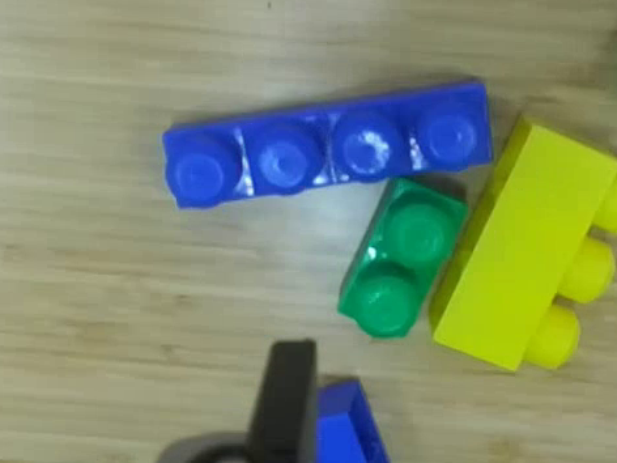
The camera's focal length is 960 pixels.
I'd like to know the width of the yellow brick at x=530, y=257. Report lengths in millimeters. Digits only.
61
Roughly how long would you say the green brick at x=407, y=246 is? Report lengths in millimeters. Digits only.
62
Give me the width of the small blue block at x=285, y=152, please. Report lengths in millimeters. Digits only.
31
